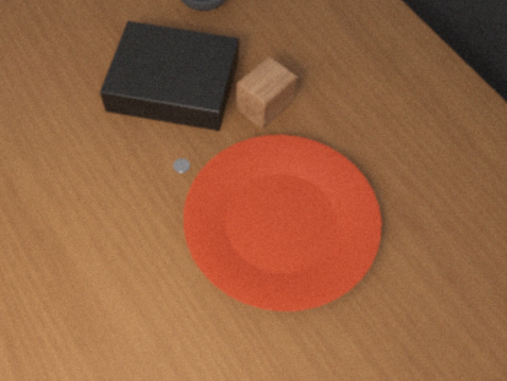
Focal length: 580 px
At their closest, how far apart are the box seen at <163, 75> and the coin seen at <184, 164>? 5 cm
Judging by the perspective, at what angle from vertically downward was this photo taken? 30°
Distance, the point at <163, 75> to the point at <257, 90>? 12 cm
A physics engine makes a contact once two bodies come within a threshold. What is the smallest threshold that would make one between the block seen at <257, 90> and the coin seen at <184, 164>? 10 cm
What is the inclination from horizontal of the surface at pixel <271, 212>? 0°
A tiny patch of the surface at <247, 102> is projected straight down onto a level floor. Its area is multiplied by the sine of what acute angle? 0°
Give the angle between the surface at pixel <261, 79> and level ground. 0°
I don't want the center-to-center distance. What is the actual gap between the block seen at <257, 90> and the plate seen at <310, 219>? 2 cm
